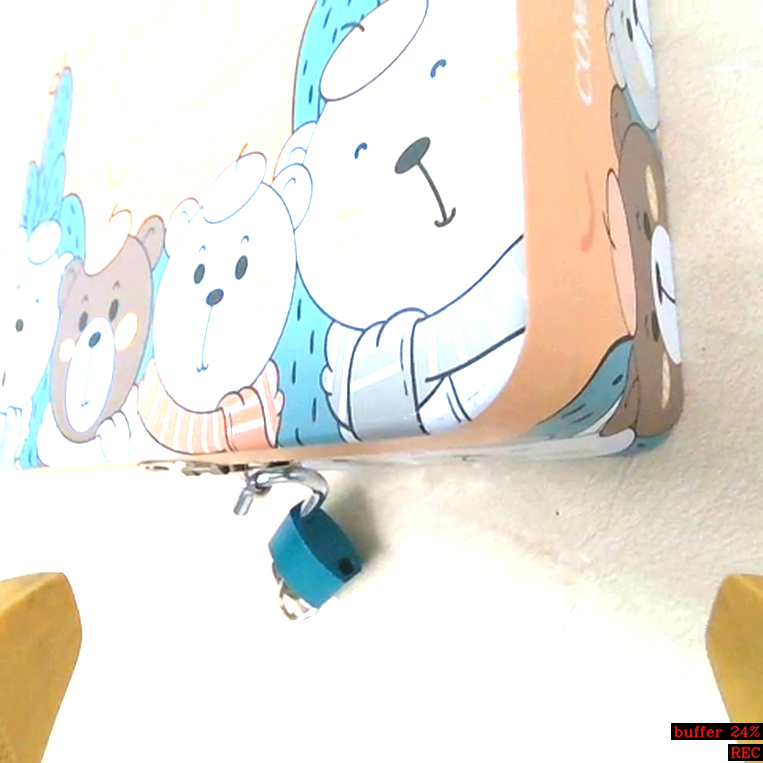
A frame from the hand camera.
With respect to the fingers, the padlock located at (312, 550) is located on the left.
